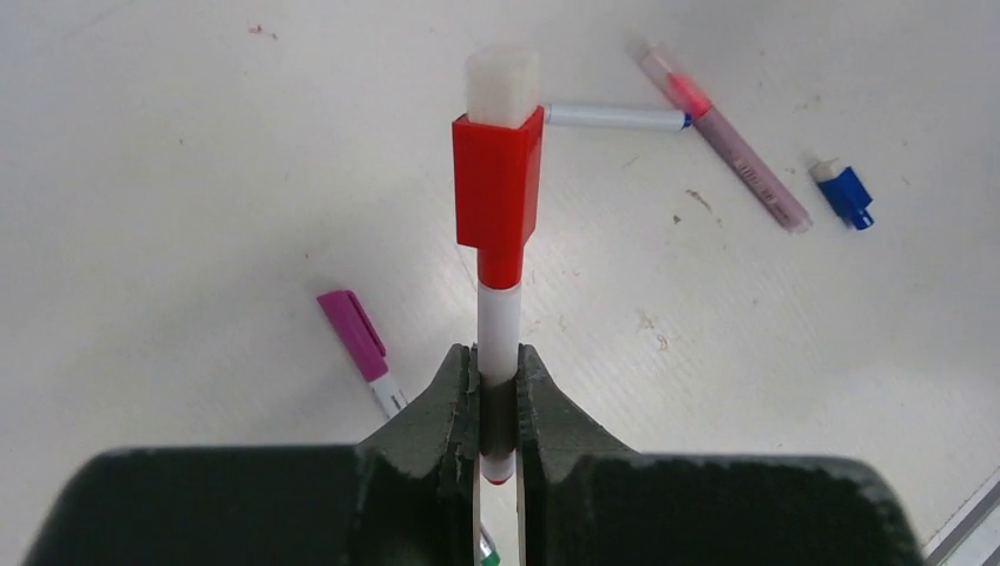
Query: Suppose the robot picks up the blue cap at column 842, row 188, then the red cap at column 498, row 152. Which way does its hand move between the picks, right or left?
A. right B. left
Result: B. left
Query: From the camera's view, would pushing the magenta cap at column 339, row 303 on its left side make it slide toward the red cap at column 498, row 152?
A. no B. yes
Result: B. yes
Query: If I'm looking into the lens and want the magenta cap at column 339, row 303 moved next to the blue cap at column 842, row 188, do I move it to my left or right?
A. right B. left
Result: B. left
